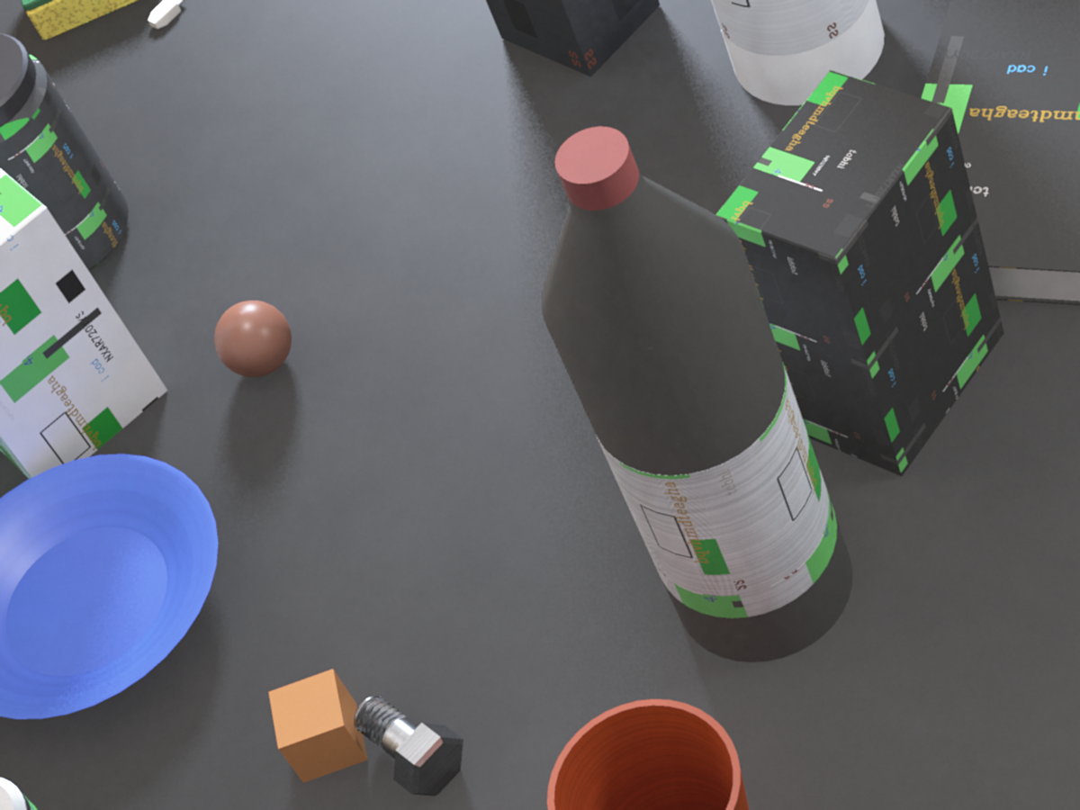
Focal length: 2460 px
**please estimate depth for the box at (869, 266)**
Measured from the camera, the box at (869, 266) is 1.11m away.

**Is the spot at pixel (295, 139) more distant from the camera than 0.9m?**
yes

**What's the z-distance of the block at (317, 725) from the camera?**
The camera is separated from the block at (317, 725) by 1.18m.

**Is the bottle at (692, 407) less than 0.48m from the camera?**
no

**Could you estimate how far the bolt at (411, 746) is from the camera?**
The distance between the lens and the bolt at (411, 746) is 1.16m.

**How far is the spot at pixel (615, 319) from me, looking through this camera?**
From where the picture was taken, the spot at pixel (615, 319) is about 0.99m away.

**What's the depth of the spot at pixel (88, 598) in this frame?**
The spot at pixel (88, 598) sits 1.31m from the camera.

**Checking: how far is the bolt at (411, 746) from the bottle at (692, 407)?**
Going straight from the bolt at (411, 746) to the bottle at (692, 407) covers 0.25m.

